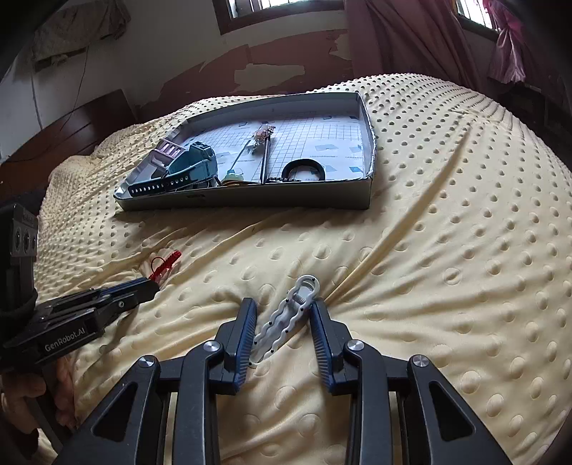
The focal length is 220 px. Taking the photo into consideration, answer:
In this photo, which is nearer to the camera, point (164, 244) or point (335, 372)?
point (335, 372)

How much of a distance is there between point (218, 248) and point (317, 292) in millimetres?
88

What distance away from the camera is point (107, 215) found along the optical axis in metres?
0.266

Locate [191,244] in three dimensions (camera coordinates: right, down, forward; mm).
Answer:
(-79, -4, 180)

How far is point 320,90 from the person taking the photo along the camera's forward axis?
352mm

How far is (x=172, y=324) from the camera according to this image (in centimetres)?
11.7

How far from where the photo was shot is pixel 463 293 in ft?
0.284

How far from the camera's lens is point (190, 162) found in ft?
0.783

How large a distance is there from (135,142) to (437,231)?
2.423ft

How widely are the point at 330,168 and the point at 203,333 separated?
19.3 centimetres

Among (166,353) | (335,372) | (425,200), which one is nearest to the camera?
(335,372)

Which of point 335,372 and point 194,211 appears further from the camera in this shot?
point 194,211

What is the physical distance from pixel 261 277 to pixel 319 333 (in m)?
0.052

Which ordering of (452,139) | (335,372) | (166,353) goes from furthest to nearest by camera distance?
(452,139)
(166,353)
(335,372)

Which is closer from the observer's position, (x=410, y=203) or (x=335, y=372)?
(x=335, y=372)

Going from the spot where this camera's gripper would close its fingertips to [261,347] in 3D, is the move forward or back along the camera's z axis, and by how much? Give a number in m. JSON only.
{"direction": "back", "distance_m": 0.029}

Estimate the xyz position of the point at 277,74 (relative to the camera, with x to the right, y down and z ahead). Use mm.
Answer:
(-26, -864, 834)

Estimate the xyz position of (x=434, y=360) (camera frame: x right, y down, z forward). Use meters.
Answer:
(0.070, 0.051, 0.074)

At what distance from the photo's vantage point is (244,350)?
3.36 inches

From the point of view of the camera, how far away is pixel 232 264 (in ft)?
0.494

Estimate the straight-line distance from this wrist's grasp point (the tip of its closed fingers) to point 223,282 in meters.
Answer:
0.042

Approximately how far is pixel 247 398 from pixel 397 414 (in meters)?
0.067

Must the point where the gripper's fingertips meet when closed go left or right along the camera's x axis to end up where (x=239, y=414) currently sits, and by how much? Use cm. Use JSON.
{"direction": "left", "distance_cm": 2.1}

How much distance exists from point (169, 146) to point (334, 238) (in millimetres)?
252

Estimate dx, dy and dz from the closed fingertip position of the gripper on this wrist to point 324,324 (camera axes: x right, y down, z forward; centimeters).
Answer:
(1.7, -0.3, -3.7)

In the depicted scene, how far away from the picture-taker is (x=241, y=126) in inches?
13.05

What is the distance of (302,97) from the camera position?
304 mm
